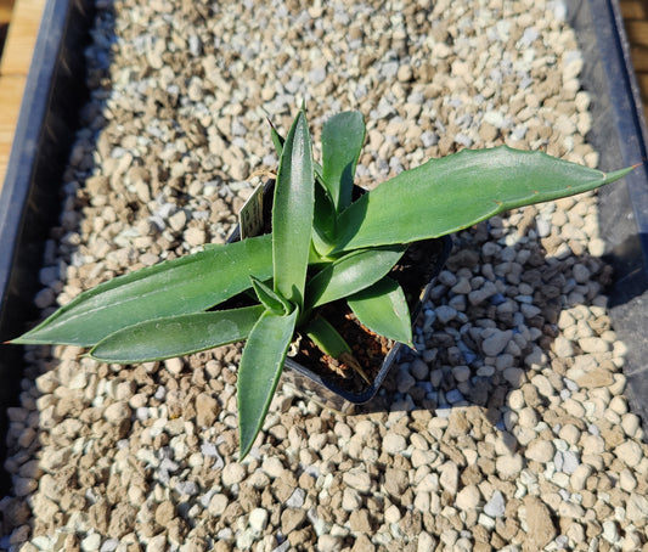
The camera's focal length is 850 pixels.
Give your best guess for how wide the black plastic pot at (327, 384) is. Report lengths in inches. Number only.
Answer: 3.6
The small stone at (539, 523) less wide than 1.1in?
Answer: Yes
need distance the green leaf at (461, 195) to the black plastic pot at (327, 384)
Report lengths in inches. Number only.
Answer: 3.9
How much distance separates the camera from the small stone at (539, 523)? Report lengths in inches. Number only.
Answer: 15.6
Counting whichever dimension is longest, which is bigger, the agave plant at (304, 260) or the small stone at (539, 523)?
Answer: agave plant
